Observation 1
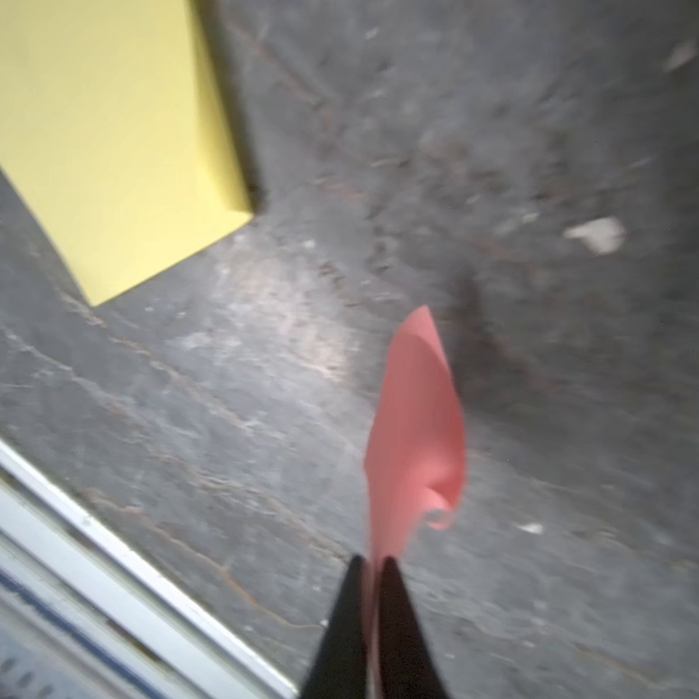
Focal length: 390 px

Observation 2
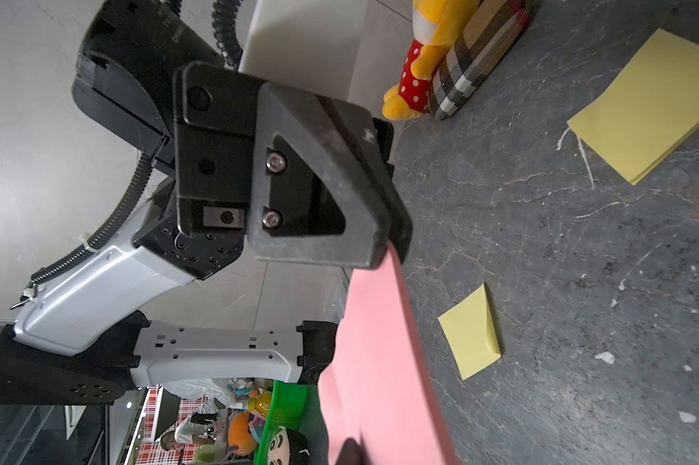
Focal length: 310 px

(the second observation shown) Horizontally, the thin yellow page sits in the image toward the right.
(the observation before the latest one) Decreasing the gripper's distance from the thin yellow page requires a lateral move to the left.
